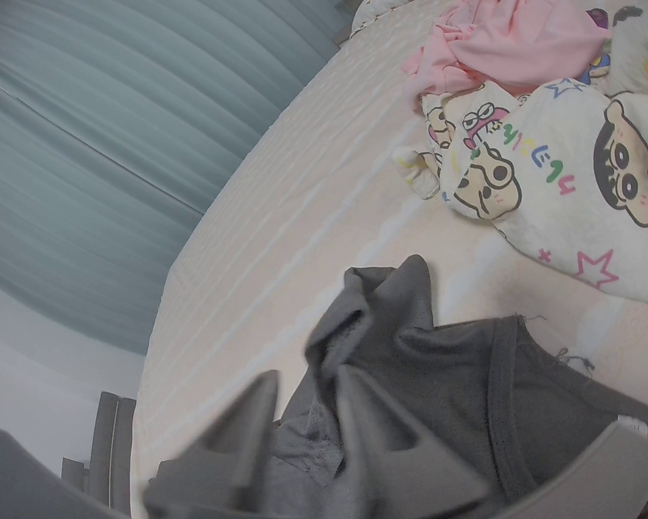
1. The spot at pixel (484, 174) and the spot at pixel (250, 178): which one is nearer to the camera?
the spot at pixel (484, 174)
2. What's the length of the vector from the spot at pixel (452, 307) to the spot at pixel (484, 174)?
approx. 7.8 centimetres
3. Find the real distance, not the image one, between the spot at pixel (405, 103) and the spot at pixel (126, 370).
approx. 262.0 centimetres
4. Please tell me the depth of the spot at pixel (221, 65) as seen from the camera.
approx. 86.4 centimetres
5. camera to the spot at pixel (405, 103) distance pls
approx. 25.0 centimetres
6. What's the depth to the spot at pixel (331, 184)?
approx. 28.2 centimetres
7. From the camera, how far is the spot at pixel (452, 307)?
approx. 12.5 centimetres
